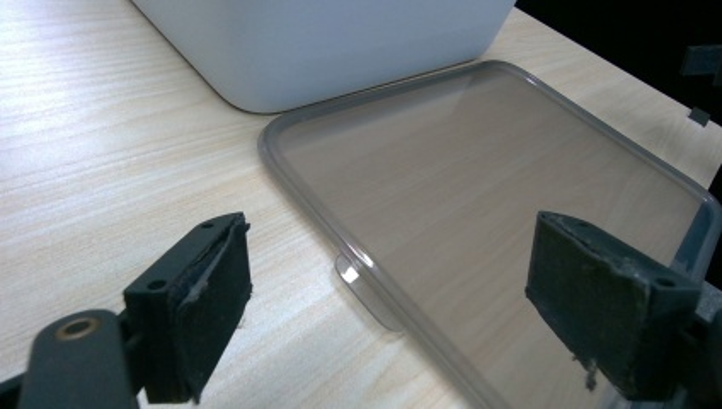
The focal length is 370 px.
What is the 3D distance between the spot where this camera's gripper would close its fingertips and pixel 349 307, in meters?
0.063

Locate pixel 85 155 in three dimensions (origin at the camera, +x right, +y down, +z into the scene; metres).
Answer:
(-0.133, -0.024, 0.177)

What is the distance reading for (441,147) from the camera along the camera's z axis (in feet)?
0.863

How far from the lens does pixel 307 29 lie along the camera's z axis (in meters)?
0.196

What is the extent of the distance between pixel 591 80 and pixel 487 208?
325 millimetres

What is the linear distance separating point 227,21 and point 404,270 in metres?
0.154

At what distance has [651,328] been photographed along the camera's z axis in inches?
2.45

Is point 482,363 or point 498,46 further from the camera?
point 498,46

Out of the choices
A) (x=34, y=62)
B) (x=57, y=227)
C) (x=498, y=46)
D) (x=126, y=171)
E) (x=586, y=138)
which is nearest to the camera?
(x=57, y=227)

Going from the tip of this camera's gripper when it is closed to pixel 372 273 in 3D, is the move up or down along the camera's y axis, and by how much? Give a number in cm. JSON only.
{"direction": "down", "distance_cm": 2.5}

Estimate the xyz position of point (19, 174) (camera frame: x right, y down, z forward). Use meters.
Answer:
(-0.150, -0.013, 0.161)

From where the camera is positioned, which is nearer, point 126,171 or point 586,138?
point 126,171

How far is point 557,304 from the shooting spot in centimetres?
8.5

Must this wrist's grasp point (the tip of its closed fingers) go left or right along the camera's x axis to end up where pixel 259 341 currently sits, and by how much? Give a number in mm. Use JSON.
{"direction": "left", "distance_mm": 49}

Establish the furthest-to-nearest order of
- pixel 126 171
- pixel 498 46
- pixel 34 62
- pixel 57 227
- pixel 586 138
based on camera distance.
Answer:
pixel 498 46 → pixel 586 138 → pixel 34 62 → pixel 126 171 → pixel 57 227

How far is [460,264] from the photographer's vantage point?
0.640 ft

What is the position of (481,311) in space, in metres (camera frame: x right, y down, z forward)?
(0.058, 0.052, 0.179)

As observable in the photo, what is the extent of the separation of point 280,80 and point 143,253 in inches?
4.62

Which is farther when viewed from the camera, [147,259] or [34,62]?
[34,62]

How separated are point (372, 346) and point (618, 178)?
0.268 meters

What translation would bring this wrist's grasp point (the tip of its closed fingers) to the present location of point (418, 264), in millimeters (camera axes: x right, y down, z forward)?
(19, 23, 74)

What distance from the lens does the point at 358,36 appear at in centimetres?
22.6

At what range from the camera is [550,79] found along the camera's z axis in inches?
16.12

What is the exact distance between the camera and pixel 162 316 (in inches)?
2.41

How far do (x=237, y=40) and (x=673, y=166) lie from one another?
39.5 cm

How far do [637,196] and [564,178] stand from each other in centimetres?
6.8

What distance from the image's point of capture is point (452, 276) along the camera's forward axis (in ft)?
0.619
